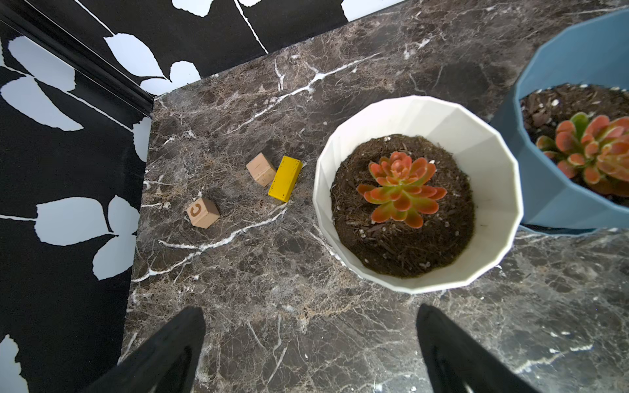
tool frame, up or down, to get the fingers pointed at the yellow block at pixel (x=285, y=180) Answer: down
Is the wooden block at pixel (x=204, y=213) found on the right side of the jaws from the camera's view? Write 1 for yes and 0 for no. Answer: 0
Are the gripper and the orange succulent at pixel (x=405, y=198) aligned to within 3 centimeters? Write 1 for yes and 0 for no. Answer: 0
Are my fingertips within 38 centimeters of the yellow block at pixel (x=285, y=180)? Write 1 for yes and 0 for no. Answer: 1
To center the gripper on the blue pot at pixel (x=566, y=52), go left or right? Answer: right
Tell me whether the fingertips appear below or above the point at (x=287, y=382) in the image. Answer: above
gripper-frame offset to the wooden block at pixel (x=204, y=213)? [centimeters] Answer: 15.0 to the left, 8.3 down, 20.7 forward
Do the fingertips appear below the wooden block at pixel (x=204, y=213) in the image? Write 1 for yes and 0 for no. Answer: 1
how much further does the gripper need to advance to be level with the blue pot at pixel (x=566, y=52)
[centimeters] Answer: 13.5
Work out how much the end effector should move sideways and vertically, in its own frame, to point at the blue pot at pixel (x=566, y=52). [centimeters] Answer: 20.0 to the right, 10.0 up
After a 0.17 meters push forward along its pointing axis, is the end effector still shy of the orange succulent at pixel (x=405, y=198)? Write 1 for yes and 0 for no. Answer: 0
